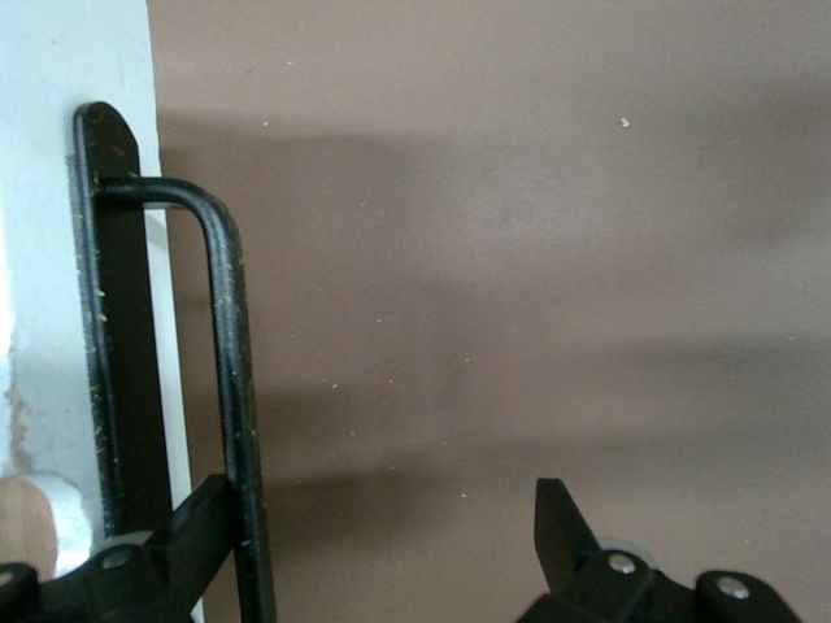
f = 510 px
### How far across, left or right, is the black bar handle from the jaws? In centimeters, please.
left 7.7

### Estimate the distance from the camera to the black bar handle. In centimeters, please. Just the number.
15.1

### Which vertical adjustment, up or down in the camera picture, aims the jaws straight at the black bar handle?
up

